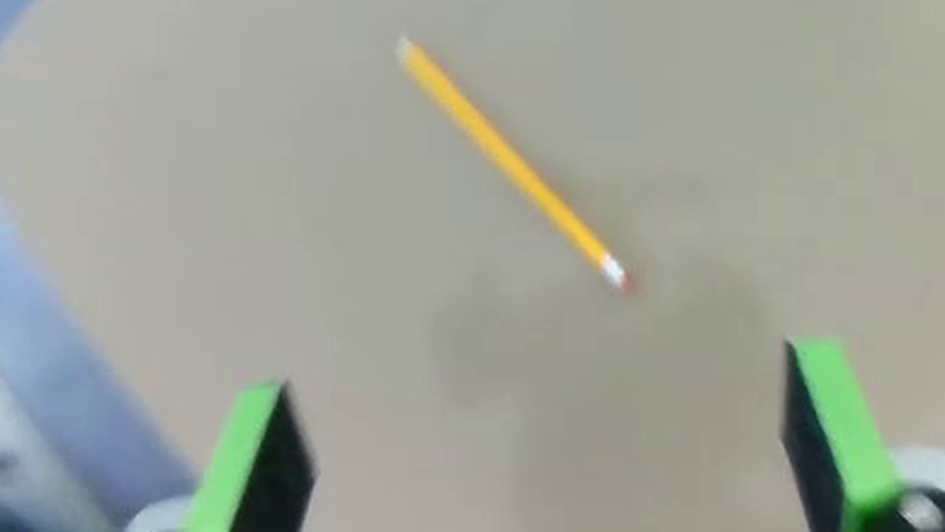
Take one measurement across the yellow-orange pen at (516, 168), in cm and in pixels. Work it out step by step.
Actual size ≈ 18.2 cm
Opposite edges: (400, 45), (630, 289)
Size in the image = √((630 - 400)² + (289 - 45)²) = 335 px
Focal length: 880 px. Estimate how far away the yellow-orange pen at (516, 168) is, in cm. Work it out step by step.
Depth = focal length × actual size / size in the image = 880 × 18.2 / 335 = 47.8 cm
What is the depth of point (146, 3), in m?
0.517
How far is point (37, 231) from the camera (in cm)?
51.8
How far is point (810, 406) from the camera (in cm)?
12.3
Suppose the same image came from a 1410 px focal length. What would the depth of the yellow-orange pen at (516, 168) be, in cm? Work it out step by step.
Depth = focal length × actual size / size in the image = 1410 × 18.2 / 335 = 76.6 cm
